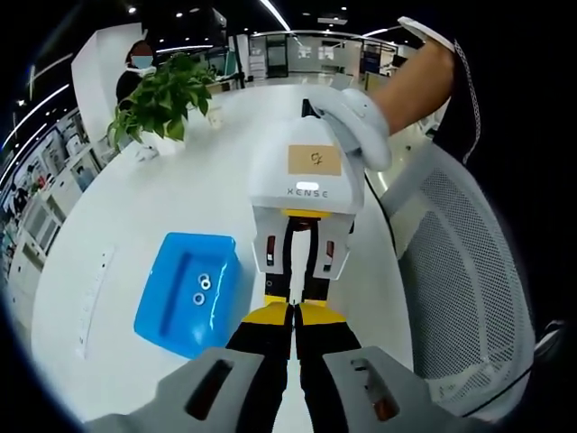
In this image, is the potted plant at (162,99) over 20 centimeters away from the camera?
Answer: yes
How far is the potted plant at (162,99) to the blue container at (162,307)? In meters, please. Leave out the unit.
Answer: 0.487
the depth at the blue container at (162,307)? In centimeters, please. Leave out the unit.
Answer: 21.2
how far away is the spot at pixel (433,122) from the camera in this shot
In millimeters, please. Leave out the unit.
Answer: 1368
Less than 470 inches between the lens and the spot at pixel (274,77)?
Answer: yes
